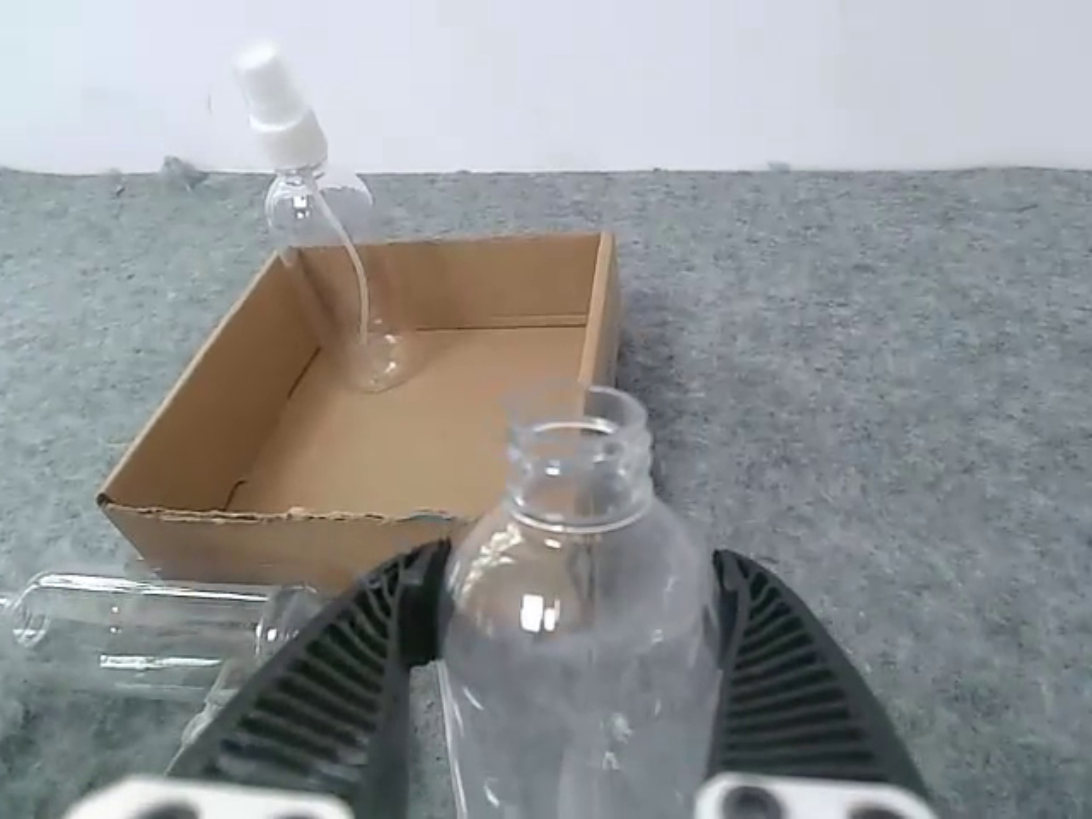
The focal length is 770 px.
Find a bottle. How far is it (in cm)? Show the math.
Pixel: (582, 627)
Edges: (441, 602), (715, 602)
Span in the image = 715 - 441 = 274 px
Real span ~ 4.1 cm
Distance from the camera = focal length * real span / span in the image = 770 * 4.1 / 274 = 11.5 cm
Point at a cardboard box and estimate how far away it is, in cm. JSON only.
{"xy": [267, 473], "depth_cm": 31.7}
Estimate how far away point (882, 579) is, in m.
0.245
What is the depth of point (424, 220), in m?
0.455
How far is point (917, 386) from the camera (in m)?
0.303
